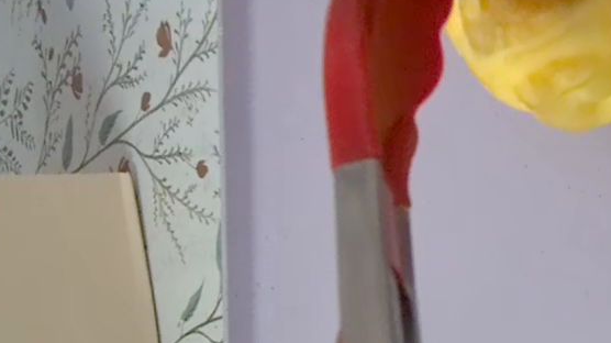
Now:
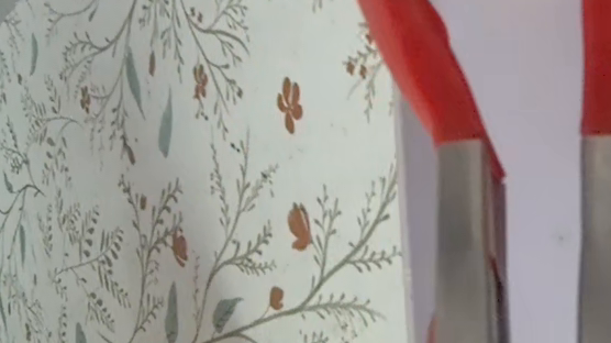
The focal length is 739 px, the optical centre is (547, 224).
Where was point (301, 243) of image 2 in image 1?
[165, 51]
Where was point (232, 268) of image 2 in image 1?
[115, 88]
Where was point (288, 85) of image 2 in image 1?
out of view
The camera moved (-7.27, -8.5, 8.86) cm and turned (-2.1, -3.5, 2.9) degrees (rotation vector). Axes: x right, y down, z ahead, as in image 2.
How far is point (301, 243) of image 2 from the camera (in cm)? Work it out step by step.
Match in image 1: (165, 51)
Lens distortion: small, but non-square pixels can throw off triangulation
Depth ≈ 25.8 cm
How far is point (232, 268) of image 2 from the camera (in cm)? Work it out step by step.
Match in image 1: (115, 88)
Lens distortion: small, but non-square pixels can throw off triangulation
Depth ≈ 29.5 cm
